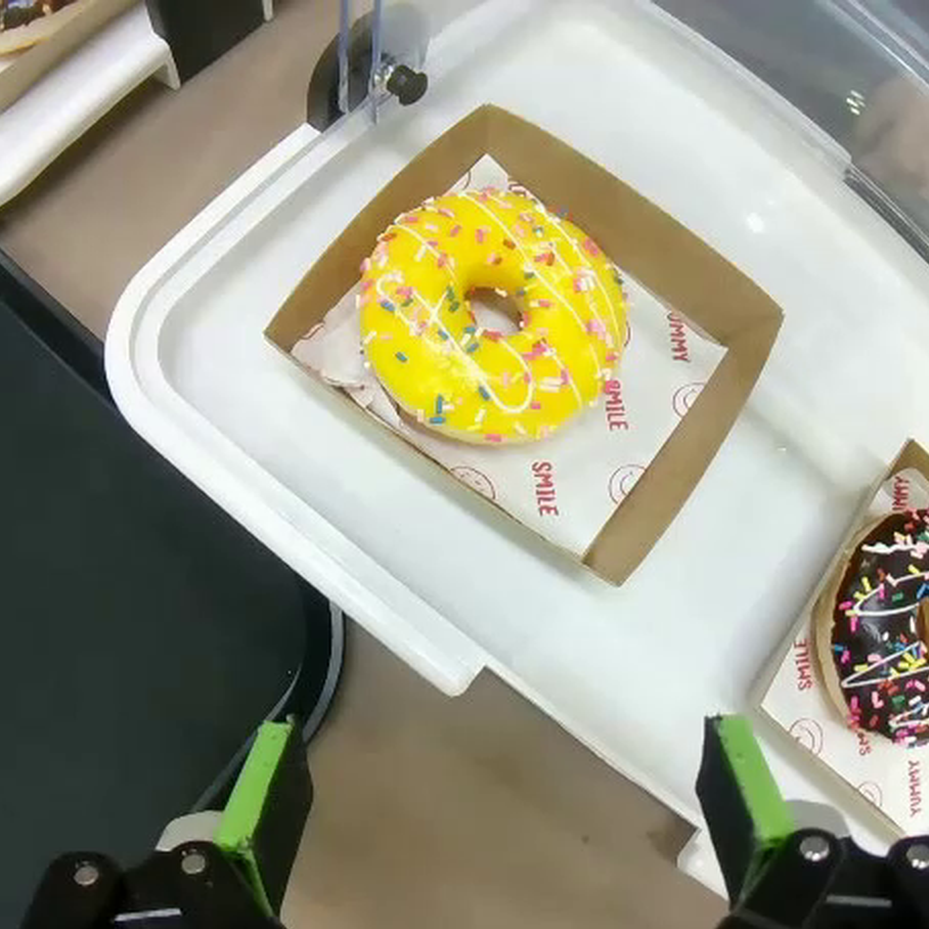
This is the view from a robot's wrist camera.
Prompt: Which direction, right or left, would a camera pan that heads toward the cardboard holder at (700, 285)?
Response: right

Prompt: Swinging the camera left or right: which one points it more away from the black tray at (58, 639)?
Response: right

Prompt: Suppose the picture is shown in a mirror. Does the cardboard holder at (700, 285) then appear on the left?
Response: yes

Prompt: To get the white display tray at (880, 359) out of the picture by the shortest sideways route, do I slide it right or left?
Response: right

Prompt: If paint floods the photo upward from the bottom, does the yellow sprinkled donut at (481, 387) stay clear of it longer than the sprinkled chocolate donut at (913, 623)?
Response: yes

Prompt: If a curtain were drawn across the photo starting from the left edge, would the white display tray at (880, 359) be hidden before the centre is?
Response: no

